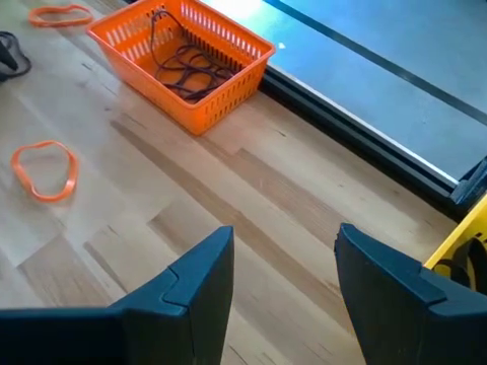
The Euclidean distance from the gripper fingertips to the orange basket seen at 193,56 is 31.7 centimeters.
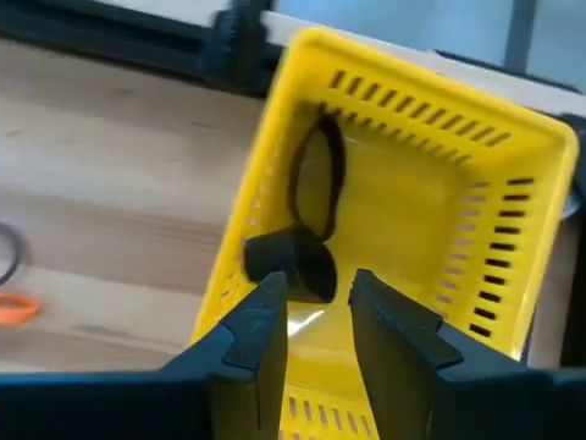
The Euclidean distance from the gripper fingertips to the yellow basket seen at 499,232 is 10.1 centimeters.
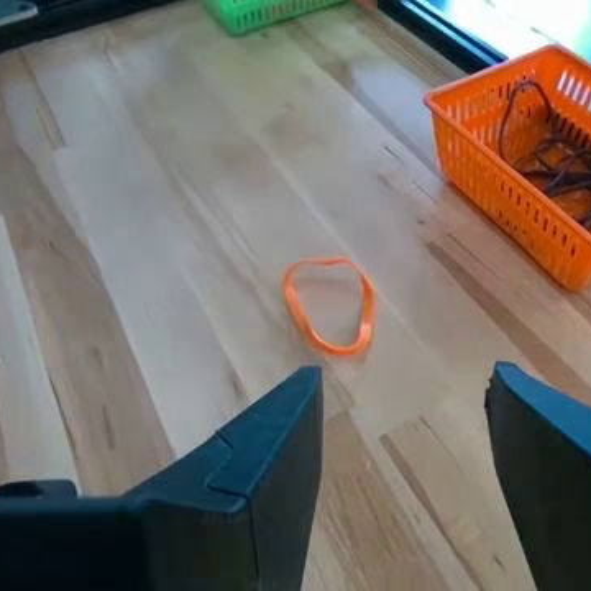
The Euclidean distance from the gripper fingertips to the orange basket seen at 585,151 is 31.0 centimeters.
